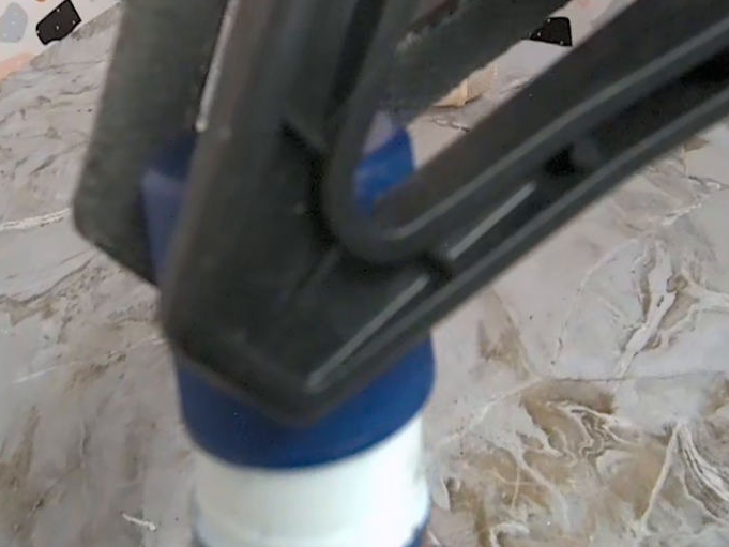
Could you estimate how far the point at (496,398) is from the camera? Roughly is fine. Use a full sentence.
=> Relative to the camera, the point at (496,398) sits at a depth of 0.37 m.
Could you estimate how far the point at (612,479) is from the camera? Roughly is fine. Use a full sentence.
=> Relative to the camera, the point at (612,479) sits at a depth of 0.34 m.
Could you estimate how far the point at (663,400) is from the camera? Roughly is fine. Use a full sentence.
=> Relative to the camera, the point at (663,400) sits at a depth of 0.37 m.
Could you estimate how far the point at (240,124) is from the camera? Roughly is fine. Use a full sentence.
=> Relative to the camera, the point at (240,124) sits at a depth of 0.05 m.
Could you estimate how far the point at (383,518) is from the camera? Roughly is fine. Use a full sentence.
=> Relative to the camera, the point at (383,518) sits at a depth of 0.07 m.
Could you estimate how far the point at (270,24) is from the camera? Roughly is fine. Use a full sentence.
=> Relative to the camera, the point at (270,24) sits at a depth of 0.05 m.
